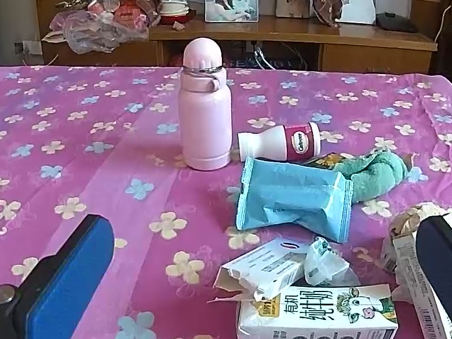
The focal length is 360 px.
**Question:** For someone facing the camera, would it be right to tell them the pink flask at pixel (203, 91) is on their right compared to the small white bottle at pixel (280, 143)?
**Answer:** Yes

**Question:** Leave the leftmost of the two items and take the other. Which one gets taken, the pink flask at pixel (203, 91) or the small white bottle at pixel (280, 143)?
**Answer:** The small white bottle

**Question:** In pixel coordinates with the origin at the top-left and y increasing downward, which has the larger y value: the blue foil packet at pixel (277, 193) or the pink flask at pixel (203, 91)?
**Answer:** The blue foil packet

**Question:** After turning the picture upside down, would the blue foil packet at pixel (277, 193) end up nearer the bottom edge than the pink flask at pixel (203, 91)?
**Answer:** No

